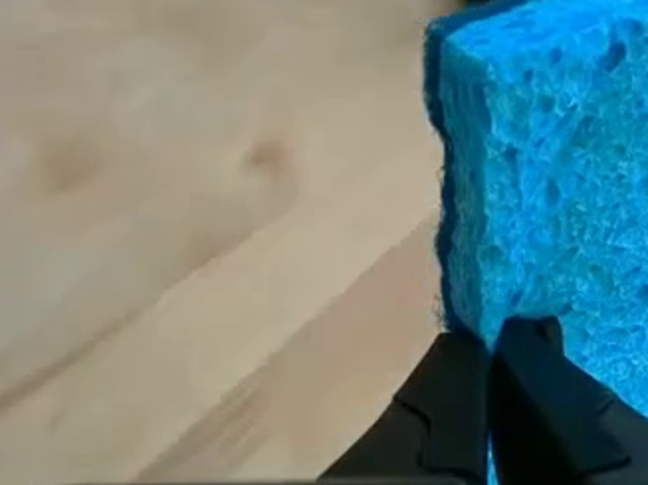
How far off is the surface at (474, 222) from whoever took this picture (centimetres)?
8.5
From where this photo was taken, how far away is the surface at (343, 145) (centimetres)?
31.8
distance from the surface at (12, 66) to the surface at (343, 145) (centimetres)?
14.7
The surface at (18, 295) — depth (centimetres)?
21.1
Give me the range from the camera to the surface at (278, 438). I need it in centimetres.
26.8
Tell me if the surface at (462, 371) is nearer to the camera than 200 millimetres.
yep
